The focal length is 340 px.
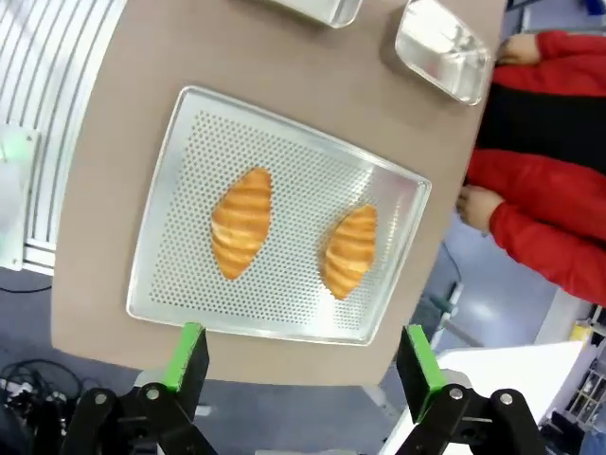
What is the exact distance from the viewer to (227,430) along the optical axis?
5.419 ft

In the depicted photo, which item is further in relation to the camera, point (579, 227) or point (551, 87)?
point (551, 87)

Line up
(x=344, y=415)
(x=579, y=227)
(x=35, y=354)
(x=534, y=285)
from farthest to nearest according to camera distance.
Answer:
(x=534, y=285) → (x=344, y=415) → (x=35, y=354) → (x=579, y=227)

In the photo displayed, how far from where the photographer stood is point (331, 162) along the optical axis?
47.6 centimetres

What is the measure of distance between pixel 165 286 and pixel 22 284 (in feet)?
3.973

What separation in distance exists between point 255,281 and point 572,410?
6.179 m

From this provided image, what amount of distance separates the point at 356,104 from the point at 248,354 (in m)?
0.411

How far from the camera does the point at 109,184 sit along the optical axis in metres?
0.376

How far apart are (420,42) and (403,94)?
0.100 metres

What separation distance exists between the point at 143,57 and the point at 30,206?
32.6 centimetres

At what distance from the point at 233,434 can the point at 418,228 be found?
168.7cm

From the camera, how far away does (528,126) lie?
1.796 feet

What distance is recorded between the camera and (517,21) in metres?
1.650

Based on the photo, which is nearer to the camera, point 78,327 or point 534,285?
point 78,327

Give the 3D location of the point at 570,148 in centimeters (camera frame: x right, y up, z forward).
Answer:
(47.5, 15.3, 46.7)

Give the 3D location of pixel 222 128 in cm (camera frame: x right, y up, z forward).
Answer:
(-10.2, 13.3, 40.9)

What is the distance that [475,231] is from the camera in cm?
191.8

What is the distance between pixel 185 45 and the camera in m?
0.364

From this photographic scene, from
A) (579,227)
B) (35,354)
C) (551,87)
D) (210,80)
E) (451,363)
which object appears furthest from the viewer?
(35,354)

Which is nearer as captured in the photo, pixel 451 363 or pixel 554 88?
pixel 554 88

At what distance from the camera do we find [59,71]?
1.338ft

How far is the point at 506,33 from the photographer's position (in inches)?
64.37

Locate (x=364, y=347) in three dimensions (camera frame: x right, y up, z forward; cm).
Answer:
(10.9, -20.5, 59.6)
